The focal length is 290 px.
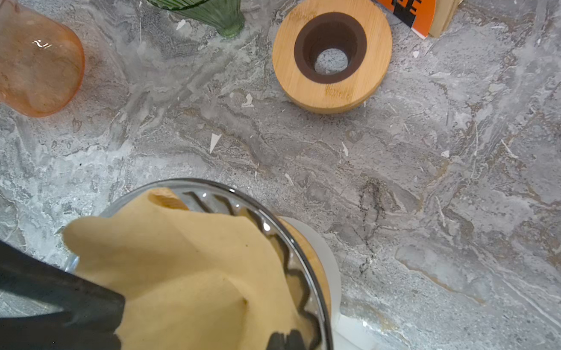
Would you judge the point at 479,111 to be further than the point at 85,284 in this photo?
Yes

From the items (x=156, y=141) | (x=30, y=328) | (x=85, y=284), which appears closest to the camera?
(x=30, y=328)

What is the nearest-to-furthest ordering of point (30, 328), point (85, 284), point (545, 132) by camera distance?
point (30, 328)
point (85, 284)
point (545, 132)

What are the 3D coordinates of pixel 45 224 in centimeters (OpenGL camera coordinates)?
(-25.4, -5.1, -31.1)

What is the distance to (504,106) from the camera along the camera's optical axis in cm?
22.9

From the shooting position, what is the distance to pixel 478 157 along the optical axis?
0.23 meters

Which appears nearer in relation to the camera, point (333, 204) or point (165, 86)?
point (333, 204)

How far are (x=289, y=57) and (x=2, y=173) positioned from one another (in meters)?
0.35

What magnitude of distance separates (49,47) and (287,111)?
0.800 feet

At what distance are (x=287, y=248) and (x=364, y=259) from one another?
157 mm

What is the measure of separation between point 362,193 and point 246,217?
163 mm

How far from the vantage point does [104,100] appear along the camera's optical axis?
0.32 metres

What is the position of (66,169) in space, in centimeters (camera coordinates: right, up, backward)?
(-23.3, 0.5, -31.7)

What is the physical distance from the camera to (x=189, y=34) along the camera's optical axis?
1.016 ft

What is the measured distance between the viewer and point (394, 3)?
0.821 feet

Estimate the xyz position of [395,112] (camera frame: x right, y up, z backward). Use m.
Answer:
(0.098, 0.050, -0.247)

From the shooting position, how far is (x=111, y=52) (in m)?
0.33

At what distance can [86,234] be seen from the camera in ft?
0.35

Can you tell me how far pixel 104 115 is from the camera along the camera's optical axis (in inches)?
12.52

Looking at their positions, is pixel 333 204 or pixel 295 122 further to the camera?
pixel 295 122

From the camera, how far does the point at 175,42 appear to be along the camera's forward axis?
31.2 cm

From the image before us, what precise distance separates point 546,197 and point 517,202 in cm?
2.0

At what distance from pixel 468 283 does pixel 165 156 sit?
285mm
